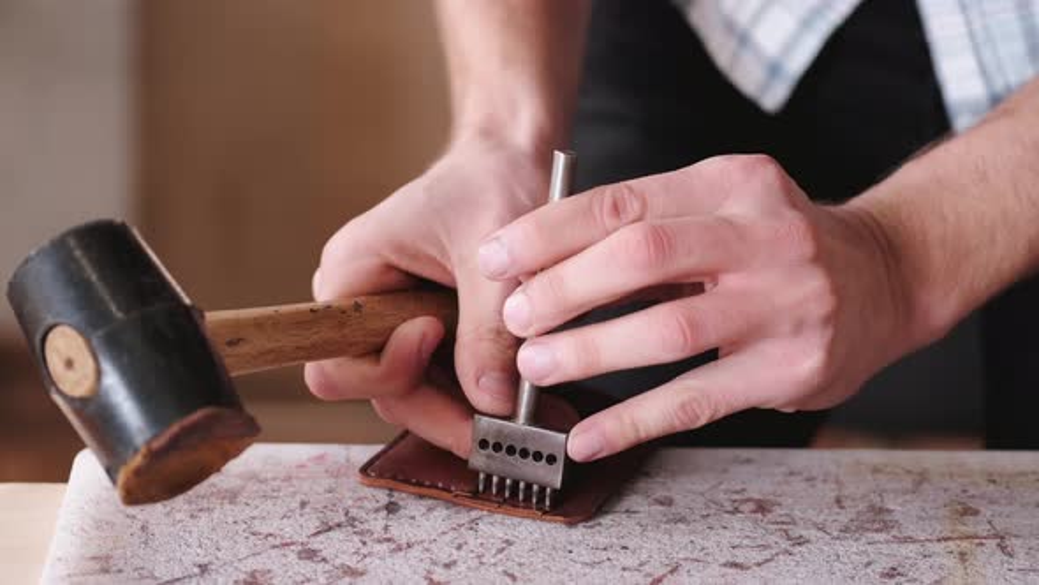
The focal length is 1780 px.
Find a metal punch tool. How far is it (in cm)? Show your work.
Pixel: (522, 436)
Edge pixels: (511, 496), (564, 154)
Size in pixels = √((564 − 511)² + (496 − 154)²) = 346 px
True size ≈ 13.0 cm
Depth = focal length × true size ÷ size in pixels = 1780 × 13.0 ÷ 346 = 66.9 cm
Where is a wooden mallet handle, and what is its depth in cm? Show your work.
Pixel: (319, 328)
Edge pixels: (213, 344), (456, 305)
Size in pixels = √((456 − 213)² + (344 − 305)²) = 246 px
True size ≈ 9.1 cm
Depth = focal length × true size ÷ size in pixels = 1780 × 9.1 ÷ 246 = 65.8 cm
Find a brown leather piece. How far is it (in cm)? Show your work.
Pixel: (462, 480)
Edge pixels: (360, 473), (631, 476)
Size in pixels = √((631 − 360)² + (476 − 473)²) = 271 px
True size ≈ 10.5 cm
Depth = focal length × true size ÷ size in pixels = 1780 × 10.5 ÷ 271 = 69.0 cm
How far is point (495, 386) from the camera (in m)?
0.68
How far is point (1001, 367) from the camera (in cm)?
85.0
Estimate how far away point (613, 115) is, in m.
0.88
